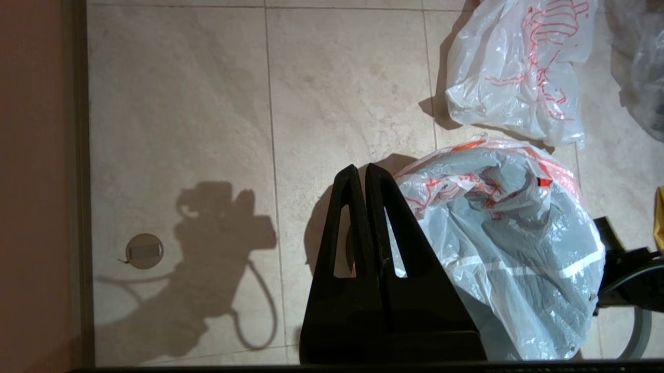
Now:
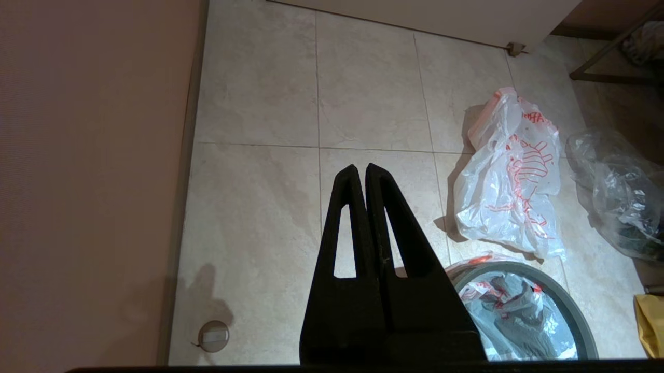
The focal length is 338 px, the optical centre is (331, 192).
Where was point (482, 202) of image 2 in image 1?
[482, 72]
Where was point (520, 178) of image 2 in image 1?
[538, 39]
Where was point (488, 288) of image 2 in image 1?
[477, 182]
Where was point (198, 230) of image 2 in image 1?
[110, 125]
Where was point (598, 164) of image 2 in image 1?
[649, 17]
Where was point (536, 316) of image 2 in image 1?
[538, 217]
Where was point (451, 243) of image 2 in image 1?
[439, 131]
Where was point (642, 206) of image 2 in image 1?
out of view
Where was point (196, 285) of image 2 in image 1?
[116, 194]
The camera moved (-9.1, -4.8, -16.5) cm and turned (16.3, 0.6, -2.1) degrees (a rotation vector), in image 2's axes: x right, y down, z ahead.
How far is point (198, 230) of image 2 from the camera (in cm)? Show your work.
Same point in image 1: (110, 125)
Lens distortion: small
Corrected for the turn = (110, 125) rotated by (-16.3, -0.6, 2.1) degrees = (110, 214)
Disparity in x = 110 − 198 = -88 px
Pixels from centre = 110 − 331 = -221 px
Depth = (focal length × move right − pixels from centre × move ahead) / disparity = (338 × (-9.1) − (-221) × (-16.5)) / (-88) = (-3075.8 − 3646.5) / (-88) = -6722.3 / (-88) = 76.4 cm
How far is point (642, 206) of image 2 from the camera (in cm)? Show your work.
Same point in image 1: out of view, so can't triangulate
Depth ≈ 79.5 cm
